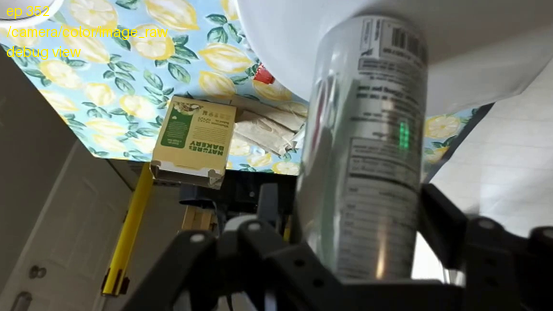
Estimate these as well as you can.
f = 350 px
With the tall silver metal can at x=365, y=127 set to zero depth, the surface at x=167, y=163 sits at 51.2 cm.
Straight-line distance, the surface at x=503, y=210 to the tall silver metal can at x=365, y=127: 272.5 cm.
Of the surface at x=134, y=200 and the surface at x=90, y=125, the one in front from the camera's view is the surface at x=90, y=125.
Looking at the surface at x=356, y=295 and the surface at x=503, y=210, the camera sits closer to the surface at x=356, y=295.
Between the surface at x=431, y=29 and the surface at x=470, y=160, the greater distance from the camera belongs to the surface at x=470, y=160.
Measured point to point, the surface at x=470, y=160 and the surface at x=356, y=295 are 211.3 cm apart.
